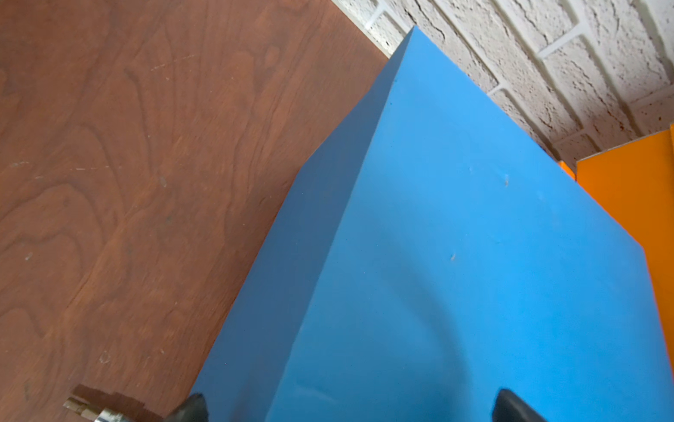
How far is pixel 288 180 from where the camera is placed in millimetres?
278

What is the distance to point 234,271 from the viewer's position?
0.772 ft

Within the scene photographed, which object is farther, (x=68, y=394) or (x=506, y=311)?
(x=68, y=394)

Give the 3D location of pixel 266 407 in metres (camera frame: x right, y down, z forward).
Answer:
(-0.020, 0.052, 0.079)

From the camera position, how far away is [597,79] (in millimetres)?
353

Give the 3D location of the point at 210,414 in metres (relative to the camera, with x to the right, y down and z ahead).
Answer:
(-0.055, 0.083, 0.124)

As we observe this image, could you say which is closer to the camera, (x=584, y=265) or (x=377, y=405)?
(x=377, y=405)

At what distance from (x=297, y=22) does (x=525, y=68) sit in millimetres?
291

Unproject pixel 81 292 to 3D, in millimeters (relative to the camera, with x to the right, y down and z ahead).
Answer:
(-161, 49, 190)

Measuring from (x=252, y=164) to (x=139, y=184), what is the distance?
0.276 ft

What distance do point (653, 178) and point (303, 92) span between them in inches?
13.08

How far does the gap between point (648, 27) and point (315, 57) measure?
35.4 centimetres

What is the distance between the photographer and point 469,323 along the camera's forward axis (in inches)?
4.53

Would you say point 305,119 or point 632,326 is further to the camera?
point 305,119

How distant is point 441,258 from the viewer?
11.9 centimetres

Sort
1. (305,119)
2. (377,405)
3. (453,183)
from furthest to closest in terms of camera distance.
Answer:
(305,119)
(453,183)
(377,405)

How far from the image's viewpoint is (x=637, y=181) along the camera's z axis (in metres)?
0.251

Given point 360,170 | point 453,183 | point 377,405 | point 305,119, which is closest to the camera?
point 377,405

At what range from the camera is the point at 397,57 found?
0.156 metres

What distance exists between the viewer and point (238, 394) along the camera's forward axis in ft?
0.348

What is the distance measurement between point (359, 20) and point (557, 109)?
295 mm

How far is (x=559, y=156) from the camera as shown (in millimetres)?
447
